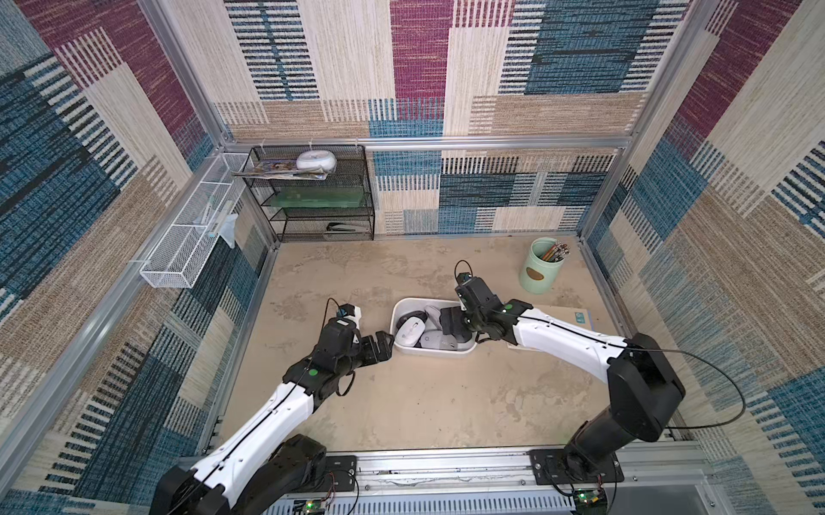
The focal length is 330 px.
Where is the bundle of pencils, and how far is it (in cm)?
(558, 251), 94.1 cm
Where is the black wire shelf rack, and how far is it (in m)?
(297, 214), 1.171 m
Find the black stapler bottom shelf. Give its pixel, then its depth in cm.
(343, 226), 111.6 cm
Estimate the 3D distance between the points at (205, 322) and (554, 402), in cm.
94.9
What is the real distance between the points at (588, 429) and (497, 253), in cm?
68.8
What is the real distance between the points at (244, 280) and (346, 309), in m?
0.526
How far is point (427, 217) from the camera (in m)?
1.210
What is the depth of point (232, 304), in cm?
100.6
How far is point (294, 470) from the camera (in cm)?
59.8
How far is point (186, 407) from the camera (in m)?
0.802
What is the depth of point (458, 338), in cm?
95.4
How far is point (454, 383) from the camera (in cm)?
88.3
